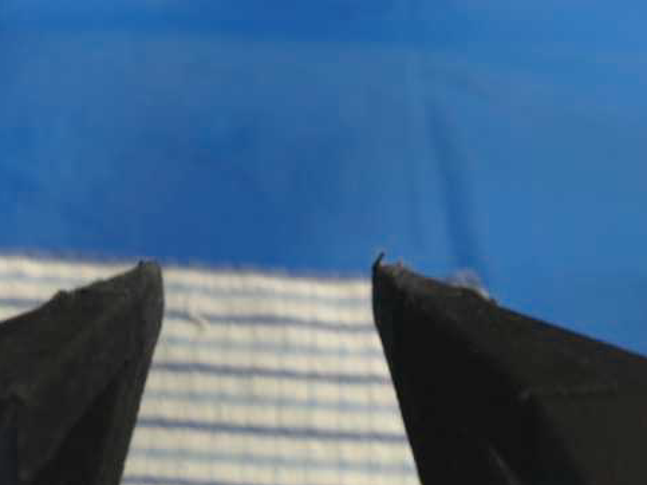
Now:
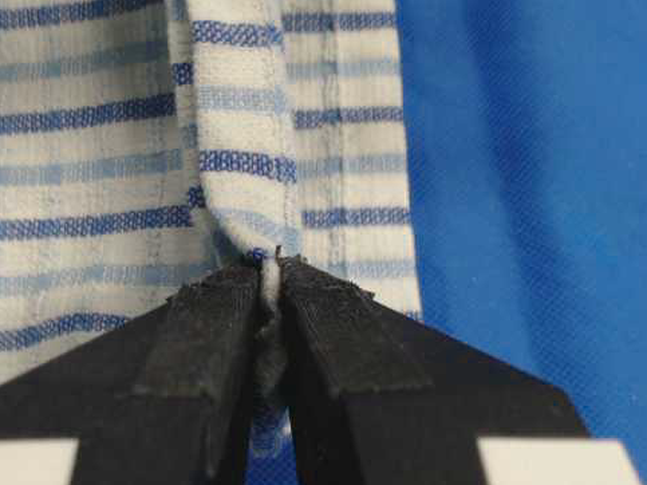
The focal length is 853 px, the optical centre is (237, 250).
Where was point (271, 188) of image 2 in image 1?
[359, 394]
